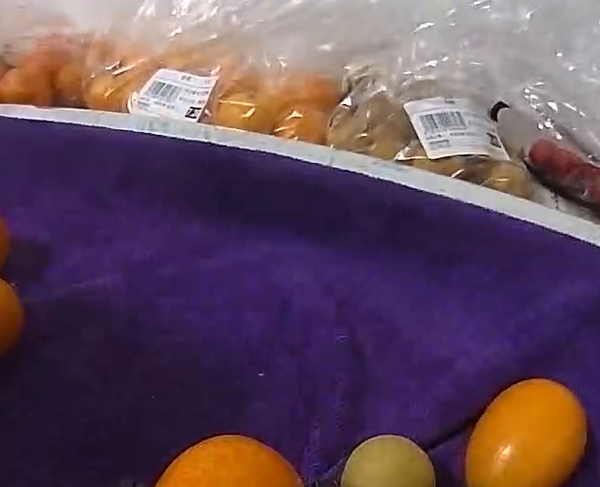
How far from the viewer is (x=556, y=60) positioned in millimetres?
297

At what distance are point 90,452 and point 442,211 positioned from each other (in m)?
0.15

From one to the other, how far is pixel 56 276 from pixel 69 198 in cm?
5.5

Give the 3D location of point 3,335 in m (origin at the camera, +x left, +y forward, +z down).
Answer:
(0.099, 0.174, 0.029)

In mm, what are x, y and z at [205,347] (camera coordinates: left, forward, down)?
(32, 192, 35)

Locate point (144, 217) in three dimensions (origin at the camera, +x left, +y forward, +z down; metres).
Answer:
(0.068, 0.252, -0.012)

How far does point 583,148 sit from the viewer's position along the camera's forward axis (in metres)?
0.26

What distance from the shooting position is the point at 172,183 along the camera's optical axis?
0.25 metres

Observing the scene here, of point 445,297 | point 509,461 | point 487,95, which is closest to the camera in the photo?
point 509,461

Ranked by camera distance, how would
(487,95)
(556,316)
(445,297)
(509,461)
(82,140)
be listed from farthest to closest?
(487,95)
(82,140)
(445,297)
(556,316)
(509,461)

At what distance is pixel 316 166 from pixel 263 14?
170 mm

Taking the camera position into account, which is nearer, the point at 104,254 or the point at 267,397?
the point at 267,397

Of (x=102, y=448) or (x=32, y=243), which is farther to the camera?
(x=32, y=243)

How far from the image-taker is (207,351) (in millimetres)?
191

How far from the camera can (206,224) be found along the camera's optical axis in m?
0.25

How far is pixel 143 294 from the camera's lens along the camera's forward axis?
213mm

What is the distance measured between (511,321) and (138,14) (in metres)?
0.33

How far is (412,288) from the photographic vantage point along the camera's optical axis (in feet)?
0.72

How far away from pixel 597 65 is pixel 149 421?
305mm

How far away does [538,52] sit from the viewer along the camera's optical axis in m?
0.30

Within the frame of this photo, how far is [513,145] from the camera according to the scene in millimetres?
301

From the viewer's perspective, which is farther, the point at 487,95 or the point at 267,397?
the point at 487,95

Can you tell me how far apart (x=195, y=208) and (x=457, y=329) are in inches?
4.81
